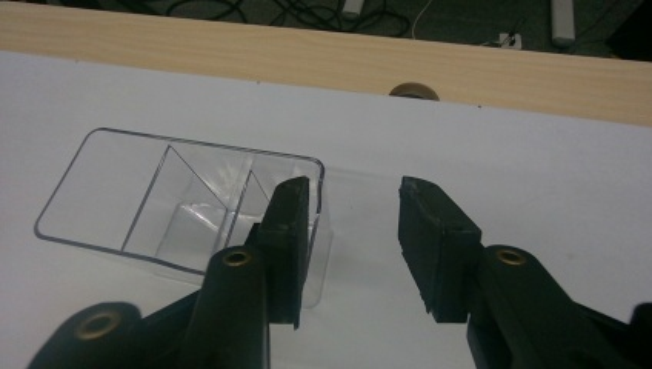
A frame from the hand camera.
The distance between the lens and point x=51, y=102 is 324mm.
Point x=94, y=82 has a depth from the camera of 331mm.
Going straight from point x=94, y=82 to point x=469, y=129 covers 359mm.
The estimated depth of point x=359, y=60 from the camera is 346mm.
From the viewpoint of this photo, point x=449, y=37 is 1233mm away.
